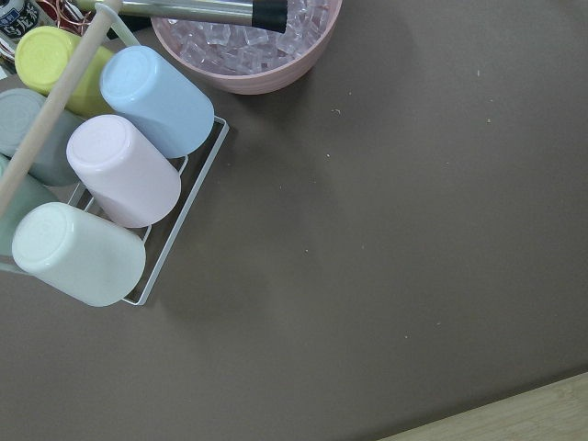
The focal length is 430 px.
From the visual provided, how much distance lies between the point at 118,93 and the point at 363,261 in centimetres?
27.8

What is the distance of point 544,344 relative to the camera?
1.359ft

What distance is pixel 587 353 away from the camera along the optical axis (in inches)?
16.09

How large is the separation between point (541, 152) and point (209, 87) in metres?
0.380

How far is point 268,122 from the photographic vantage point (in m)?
0.494

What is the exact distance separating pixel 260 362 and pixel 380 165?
24.5 centimetres

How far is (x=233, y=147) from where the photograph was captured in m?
0.491

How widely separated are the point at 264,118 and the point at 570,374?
410 mm

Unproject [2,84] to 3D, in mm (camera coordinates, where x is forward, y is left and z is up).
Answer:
(538, 370, 175)

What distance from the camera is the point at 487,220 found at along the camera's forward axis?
1.462ft

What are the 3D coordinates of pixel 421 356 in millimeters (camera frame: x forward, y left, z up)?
(422, -125, -131)

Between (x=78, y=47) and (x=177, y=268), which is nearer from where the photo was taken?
(x=78, y=47)

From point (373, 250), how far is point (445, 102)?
187mm

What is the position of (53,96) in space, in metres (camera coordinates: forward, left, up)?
(0.326, 0.184, 0.097)

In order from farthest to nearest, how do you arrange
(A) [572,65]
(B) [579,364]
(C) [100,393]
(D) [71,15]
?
(D) [71,15] > (A) [572,65] > (C) [100,393] > (B) [579,364]

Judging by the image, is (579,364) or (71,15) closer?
(579,364)

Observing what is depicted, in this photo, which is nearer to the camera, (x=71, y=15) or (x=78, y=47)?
(x=78, y=47)

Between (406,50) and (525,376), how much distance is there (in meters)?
0.370

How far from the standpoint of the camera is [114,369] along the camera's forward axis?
1.469 feet

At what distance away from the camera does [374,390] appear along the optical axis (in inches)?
16.51

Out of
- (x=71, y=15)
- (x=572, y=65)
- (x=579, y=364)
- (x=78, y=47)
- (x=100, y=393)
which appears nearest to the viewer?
(x=78, y=47)

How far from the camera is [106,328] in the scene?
1.504 ft

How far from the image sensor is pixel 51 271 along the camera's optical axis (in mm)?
314
